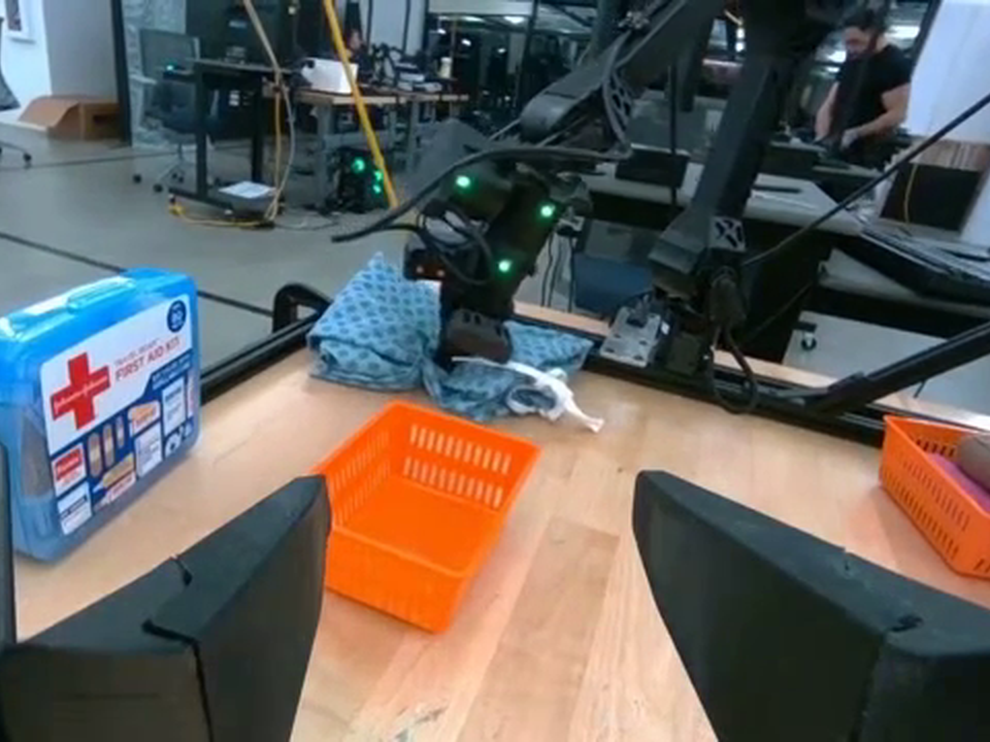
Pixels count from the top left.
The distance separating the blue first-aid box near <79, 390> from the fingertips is 0.32 metres.
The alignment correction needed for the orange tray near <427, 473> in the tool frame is 0.01 metres left and 0.18 metres down.
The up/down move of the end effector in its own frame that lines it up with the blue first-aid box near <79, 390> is 0.07 metres down.
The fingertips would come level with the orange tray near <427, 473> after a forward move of 0.34 metres.
